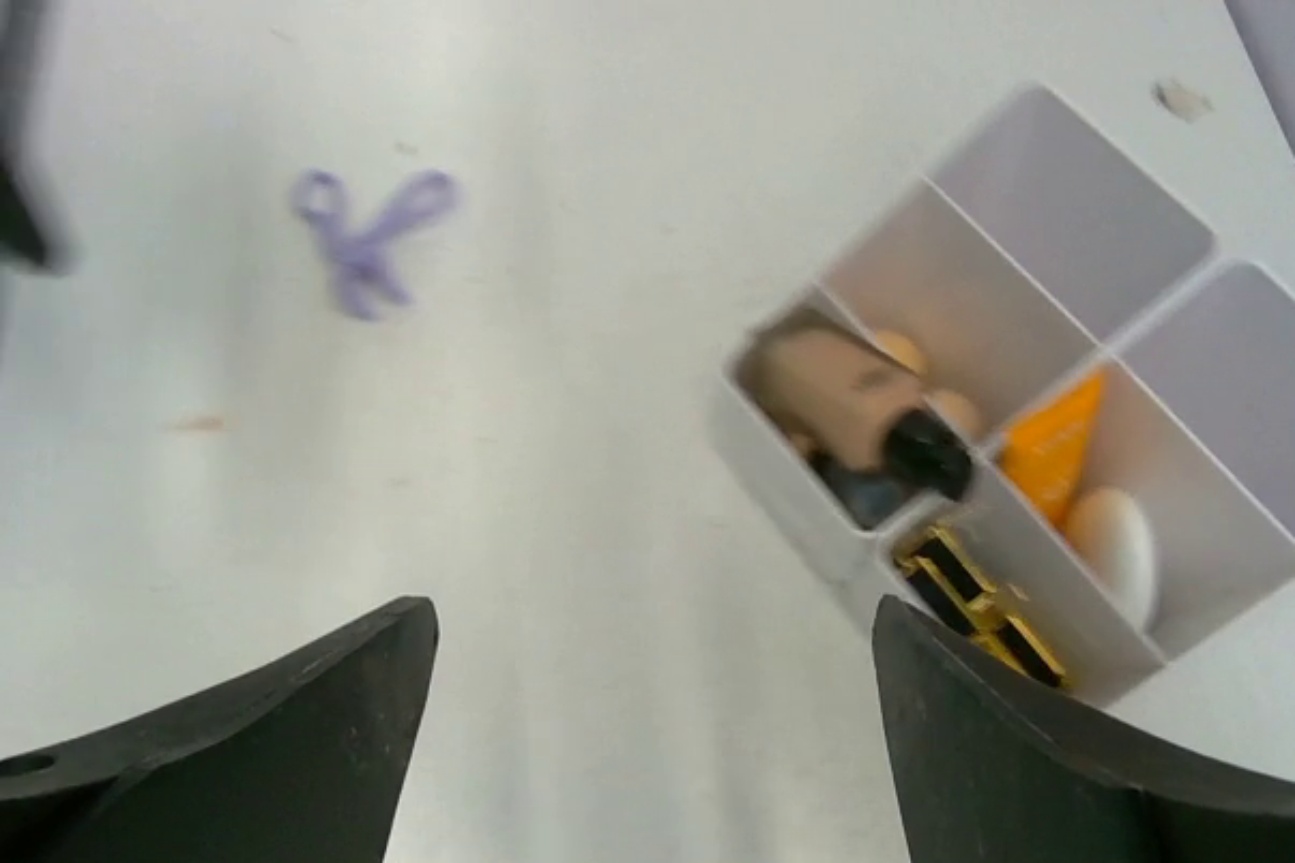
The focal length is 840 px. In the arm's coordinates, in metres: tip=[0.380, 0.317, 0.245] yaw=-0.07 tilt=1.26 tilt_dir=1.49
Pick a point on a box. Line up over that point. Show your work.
Box: at (1104, 258)
Where the gripper would land: (656, 759)
Gap right in the image ≈ 0.166 m
Gap up in the image ≈ 0.173 m
Image right, in the arm's axes = (cos(yaw), sin(yaw)) = (cos(-0.07), sin(-0.07)) = (0.998, -0.070)
Image up, in the arm's axes = (-sin(yaw), cos(yaw)) = (0.070, 0.998)
Move = gap right × image right + gap up × image up = 0.166 × (0.998, -0.070) + 0.173 × (0.070, 0.998) = (0.178, 0.161) m
New position = tip + move = (0.380, 0.317) + (0.178, 0.161) = (0.558, 0.478) m
Length of the move = √(0.178² + 0.161²) = 0.240 m
Lined up already (within 0.02 m)? 0.240 ≥ 0.02, so no
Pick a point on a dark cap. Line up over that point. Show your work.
Dark cap: at (924, 451)
Where the gripper would land: (656, 759)
Gap right in the image ≈ 0.091 m
Gap up in the image ≈ 0.092 m
Image right, in the arm's axes = (cos(yaw), sin(yaw)) = (cos(-0.07), sin(-0.07)) = (0.998, -0.070)
Image up, in the arm's axes = (-sin(yaw), cos(yaw)) = (0.070, 0.998)
Move = gap right × image right + gap up × image up = 0.091 × (0.998, -0.070) + 0.092 × (0.070, 0.998) = (0.097, 0.085) m
New position = tip + move = (0.380, 0.317) + (0.097, 0.085) = (0.477, 0.402) m
Length of the move = √(0.097² + 0.085²) = 0.129 m
Lined up already (within 0.02 m)? 0.129 ≥ 0.02, so no
